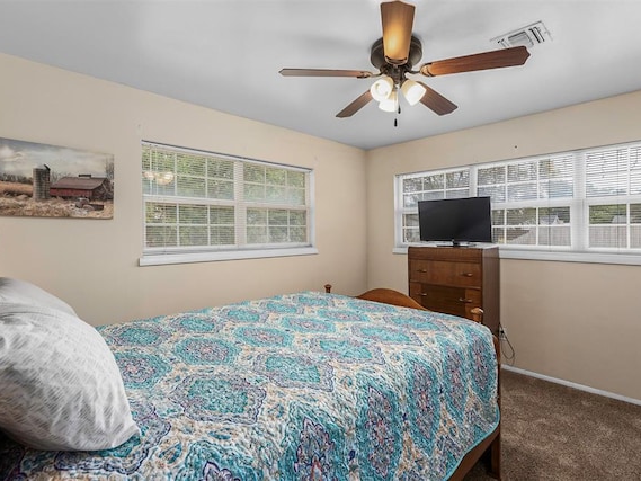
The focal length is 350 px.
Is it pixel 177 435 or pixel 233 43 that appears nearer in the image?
pixel 177 435

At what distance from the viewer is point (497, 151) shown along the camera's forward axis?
11.6 ft

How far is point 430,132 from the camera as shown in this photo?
3856 millimetres

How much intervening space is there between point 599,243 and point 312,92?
281cm

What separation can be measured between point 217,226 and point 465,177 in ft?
8.96

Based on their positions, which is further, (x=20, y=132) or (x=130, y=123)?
(x=130, y=123)

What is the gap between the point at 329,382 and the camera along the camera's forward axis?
4.34 ft

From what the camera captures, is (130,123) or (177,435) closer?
(177,435)

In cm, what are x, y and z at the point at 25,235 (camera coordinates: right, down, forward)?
(-191, -3, 224)

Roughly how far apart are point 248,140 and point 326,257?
1611mm

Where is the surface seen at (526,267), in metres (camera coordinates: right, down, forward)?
(2.00, 0.26, 3.37)

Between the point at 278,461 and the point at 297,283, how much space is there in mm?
2923

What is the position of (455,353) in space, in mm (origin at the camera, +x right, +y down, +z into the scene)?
(675, 562, 1731)

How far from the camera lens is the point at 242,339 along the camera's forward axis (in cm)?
183

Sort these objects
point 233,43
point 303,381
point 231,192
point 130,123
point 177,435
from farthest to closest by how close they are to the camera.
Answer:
point 231,192, point 130,123, point 233,43, point 303,381, point 177,435

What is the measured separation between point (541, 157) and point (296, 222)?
102 inches

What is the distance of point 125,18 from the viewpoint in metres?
1.84

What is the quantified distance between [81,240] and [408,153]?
3462 millimetres

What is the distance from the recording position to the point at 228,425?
1.03m

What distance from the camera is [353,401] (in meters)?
1.24

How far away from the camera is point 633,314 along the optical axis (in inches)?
111

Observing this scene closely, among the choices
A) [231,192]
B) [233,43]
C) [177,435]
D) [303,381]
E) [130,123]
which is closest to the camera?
[177,435]

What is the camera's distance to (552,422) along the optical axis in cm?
251
